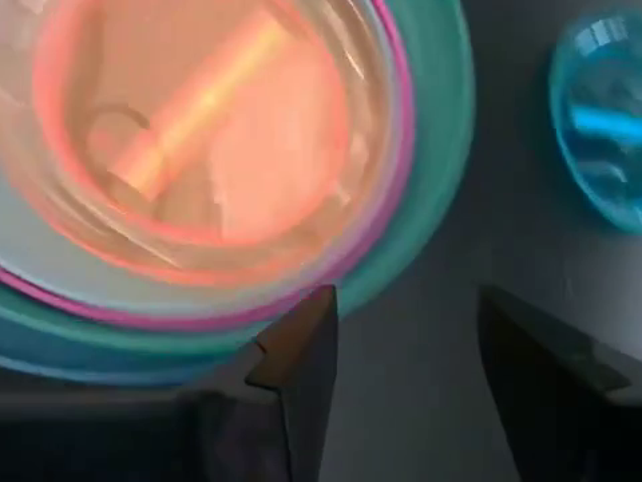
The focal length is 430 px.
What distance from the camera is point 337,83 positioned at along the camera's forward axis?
20.0 cm

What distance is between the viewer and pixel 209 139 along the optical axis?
18.4cm

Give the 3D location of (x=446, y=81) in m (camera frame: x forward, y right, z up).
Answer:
(0.207, 0.061, 0.078)

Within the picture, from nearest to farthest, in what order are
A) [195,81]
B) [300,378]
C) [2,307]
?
[300,378]
[2,307]
[195,81]

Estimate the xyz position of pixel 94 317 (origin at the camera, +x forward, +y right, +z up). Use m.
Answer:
(0.159, -0.078, -0.027)

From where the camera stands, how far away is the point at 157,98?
0.181 metres

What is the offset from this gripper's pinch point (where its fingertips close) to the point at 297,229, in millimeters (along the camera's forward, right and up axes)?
(77, -31, 24)

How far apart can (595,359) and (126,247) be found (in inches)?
6.03

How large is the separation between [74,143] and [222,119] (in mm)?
55

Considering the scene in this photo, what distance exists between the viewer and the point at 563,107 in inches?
10.89

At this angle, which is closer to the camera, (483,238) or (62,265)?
(62,265)

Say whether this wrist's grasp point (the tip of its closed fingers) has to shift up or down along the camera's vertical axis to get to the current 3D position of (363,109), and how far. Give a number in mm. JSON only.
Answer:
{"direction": "up", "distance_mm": 80}

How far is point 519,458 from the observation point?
7.9 centimetres

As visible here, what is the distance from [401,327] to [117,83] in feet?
0.573

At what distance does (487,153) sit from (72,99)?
0.709 ft

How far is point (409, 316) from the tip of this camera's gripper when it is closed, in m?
0.135

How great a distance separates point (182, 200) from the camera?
176 mm

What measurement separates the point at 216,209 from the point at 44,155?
6.0 centimetres

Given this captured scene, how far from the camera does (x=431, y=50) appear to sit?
20.5 cm

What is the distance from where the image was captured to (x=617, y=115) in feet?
0.959

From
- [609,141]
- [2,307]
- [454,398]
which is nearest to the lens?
[2,307]

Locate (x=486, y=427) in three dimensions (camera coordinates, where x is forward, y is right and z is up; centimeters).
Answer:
(24.4, 9.7, -10.9)

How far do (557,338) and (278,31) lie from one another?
178 mm

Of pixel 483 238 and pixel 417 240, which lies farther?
pixel 483 238

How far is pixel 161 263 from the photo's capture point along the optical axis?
168 millimetres

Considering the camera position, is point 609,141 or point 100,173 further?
point 609,141

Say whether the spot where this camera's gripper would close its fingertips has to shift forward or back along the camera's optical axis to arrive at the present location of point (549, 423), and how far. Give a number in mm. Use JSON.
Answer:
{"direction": "back", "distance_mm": 39}
